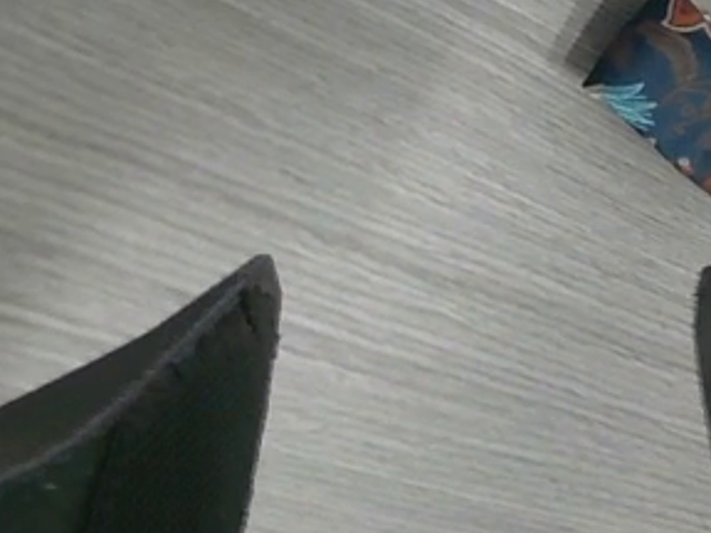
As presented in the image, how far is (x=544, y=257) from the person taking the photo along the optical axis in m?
0.264

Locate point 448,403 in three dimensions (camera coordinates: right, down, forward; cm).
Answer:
(2.6, 3.8, 27.3)

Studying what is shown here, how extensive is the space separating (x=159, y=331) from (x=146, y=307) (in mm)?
123

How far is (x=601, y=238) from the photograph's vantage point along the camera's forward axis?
0.267m

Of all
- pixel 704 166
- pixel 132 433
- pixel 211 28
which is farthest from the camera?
pixel 704 166

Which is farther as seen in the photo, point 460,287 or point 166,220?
point 460,287

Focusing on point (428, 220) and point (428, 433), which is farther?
point (428, 433)

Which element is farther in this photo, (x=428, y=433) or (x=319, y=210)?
(x=428, y=433)

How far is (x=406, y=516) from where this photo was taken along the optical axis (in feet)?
0.929

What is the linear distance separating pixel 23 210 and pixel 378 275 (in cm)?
8.4

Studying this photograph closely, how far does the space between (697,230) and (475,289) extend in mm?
71

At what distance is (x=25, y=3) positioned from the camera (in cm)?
20.6

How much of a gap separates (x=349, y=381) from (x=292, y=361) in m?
0.017

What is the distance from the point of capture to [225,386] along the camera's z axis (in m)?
0.122

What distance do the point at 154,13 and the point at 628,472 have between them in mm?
197

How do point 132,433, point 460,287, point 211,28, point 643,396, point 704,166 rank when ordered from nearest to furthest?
point 132,433
point 211,28
point 704,166
point 460,287
point 643,396

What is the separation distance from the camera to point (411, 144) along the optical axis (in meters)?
0.241

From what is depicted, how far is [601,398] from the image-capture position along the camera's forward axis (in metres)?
0.288

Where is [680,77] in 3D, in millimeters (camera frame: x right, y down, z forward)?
(79, -46, 226)

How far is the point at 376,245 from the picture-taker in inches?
9.79

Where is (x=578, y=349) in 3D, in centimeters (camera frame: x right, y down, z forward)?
(6.5, 2.4, 27.9)

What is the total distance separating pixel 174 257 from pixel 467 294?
0.077m

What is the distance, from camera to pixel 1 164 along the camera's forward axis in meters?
0.217
